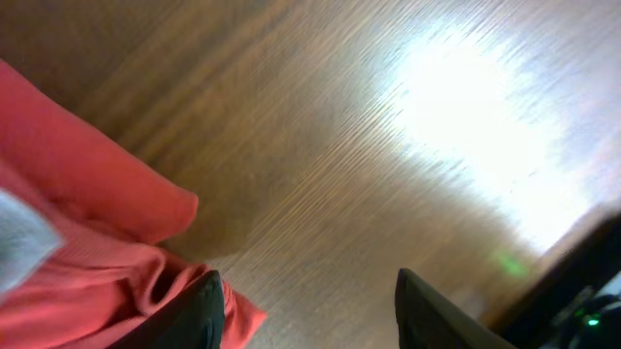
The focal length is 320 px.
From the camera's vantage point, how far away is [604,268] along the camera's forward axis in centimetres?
27.1

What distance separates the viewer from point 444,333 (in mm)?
62

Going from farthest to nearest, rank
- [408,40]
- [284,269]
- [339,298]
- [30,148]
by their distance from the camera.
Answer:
[339,298] > [284,269] > [408,40] > [30,148]

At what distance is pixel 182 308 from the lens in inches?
2.74

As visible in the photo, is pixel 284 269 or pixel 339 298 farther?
pixel 339 298

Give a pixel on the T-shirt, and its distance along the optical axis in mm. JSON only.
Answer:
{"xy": [87, 194], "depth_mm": 134}

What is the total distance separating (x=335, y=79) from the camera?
15.7cm

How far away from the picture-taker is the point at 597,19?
7.58 inches

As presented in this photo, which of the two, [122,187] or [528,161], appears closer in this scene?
[122,187]

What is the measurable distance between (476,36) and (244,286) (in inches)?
7.64

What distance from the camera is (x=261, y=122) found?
0.505 ft

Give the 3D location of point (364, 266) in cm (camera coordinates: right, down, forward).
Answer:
(3.5, 6.0, 20.8)

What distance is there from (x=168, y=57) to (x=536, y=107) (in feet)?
0.72

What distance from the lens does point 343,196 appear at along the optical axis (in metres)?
0.18

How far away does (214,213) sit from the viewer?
16.4cm

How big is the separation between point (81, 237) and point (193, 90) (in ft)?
0.26

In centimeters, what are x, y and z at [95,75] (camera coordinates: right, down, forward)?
(-8.8, -4.1, 12.7)

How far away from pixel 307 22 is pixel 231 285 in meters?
0.15
